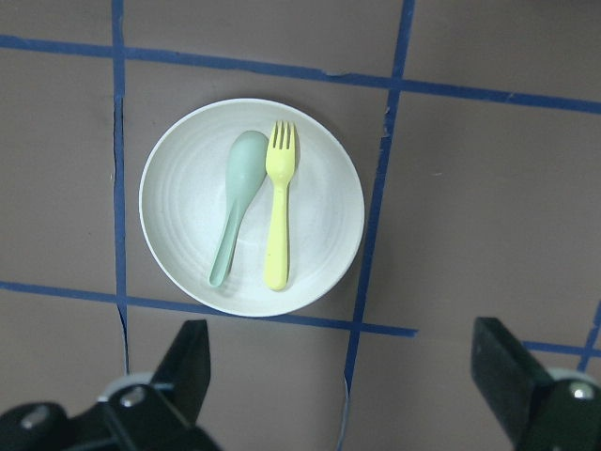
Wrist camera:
Question: Estimate the distance from the camera to the surface at <478, 64>. Tell me briefly.
Answer: Looks like 37.1 cm.

Question: Estimate the distance from the camera to the surface at <251, 310>. Tell me briefly.
Answer: Looks like 42.3 cm.

Question: Estimate the distance from the camera to the surface at <452, 162>. Tell me briefly.
Answer: Looks like 39.6 cm.

Question: Estimate the distance from the camera to the surface at <522, 55>. Tell me briefly.
Answer: Looks like 36.8 cm.

Question: Estimate the distance from the camera to the surface at <556, 410>. Tell me briefly.
Answer: Looks like 9.3 cm.

